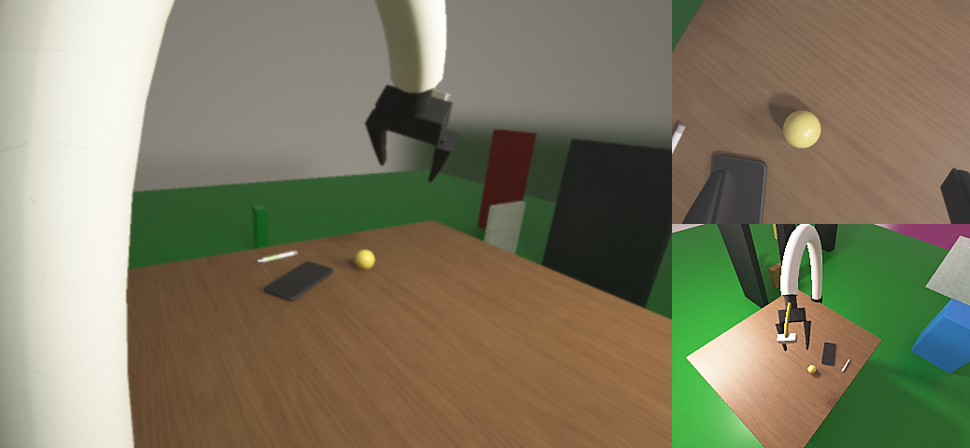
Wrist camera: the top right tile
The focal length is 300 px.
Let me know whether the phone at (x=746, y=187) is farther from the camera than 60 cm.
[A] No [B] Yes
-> A
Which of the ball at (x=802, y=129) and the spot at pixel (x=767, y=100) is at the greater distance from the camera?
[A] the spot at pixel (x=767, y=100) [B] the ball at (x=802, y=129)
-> A
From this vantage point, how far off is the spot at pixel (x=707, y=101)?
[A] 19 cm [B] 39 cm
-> B
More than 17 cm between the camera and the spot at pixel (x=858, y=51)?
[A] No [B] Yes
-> B
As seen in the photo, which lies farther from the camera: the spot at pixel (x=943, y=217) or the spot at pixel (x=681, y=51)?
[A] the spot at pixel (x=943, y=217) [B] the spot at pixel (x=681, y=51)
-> B
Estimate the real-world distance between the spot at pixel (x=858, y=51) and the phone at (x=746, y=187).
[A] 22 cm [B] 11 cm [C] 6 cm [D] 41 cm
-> A
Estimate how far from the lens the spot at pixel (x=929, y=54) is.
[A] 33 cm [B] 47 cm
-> A
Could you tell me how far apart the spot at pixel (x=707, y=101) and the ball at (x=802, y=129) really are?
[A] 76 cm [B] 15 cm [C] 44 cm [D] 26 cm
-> B
